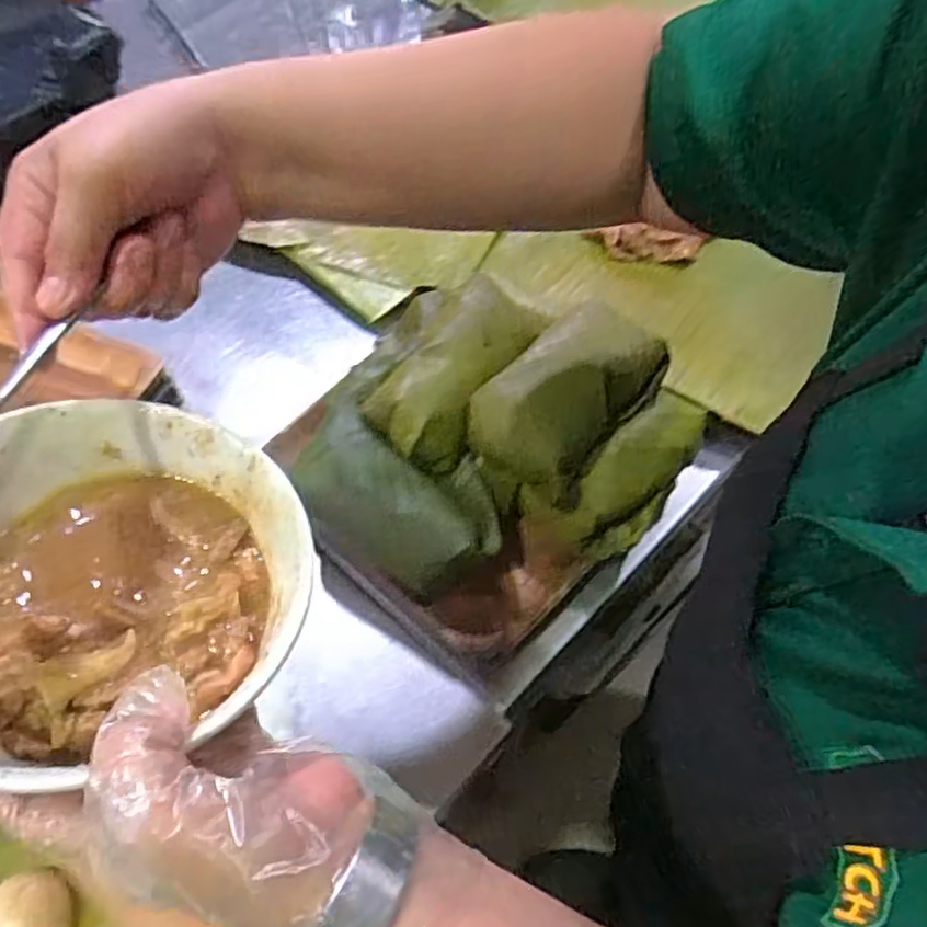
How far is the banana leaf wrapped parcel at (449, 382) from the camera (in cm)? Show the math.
Edge pixels: (505, 291), (396, 453)
True span ≈ 14.1 cm
Span in pixels = sqrt((505 - 396)^2 + (453 - 291)^2) = 195 px
Focal length ≈ 730 px
Distance from the camera = focal length * true span / span in pixels = 730 * 14.1 / 195 = 52.8 cm
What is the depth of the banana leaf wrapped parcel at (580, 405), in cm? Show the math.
Edge pixels: (620, 314), (496, 472)
True span ≈ 14.1 cm
Span in pixels = sqrt((620 - 496)^2 + (472 - 314)^2) = 201 px
Distance from the camera = focal length * true span / span in pixels = 730 * 14.1 / 201 = 51.2 cm
